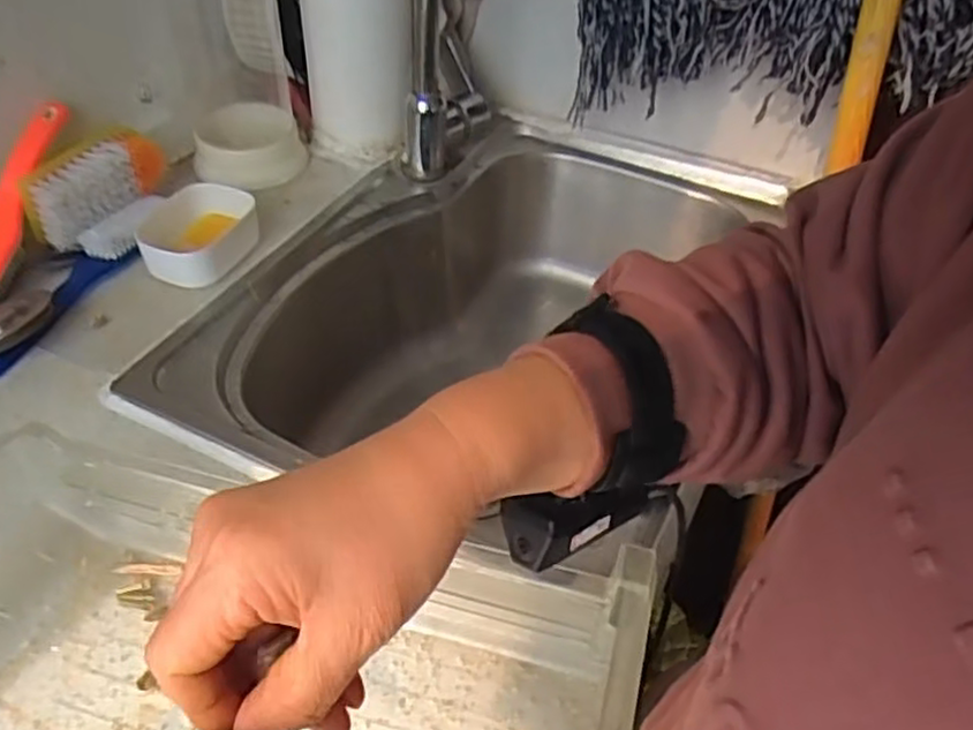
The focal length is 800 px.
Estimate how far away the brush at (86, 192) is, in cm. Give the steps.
Edges: (33, 234), (157, 144)
Physical size parallel to the image plane ~ 13.8 cm
Apparent size = sqrt((157 - 33)**2 + (234 - 144)**2) = 153 px
Depth = focal length * physical size / apparent size = 800 * 13.8 / 153 = 72.2 cm
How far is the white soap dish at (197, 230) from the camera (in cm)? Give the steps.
Edges: (135, 236), (259, 236)
Physical size parallel to the image plane ~ 11.1 cm
Apparent size = 259 - 135 = 124 px
Depth = focal length * physical size / apparent size = 800 * 11.1 / 124 = 71.6 cm
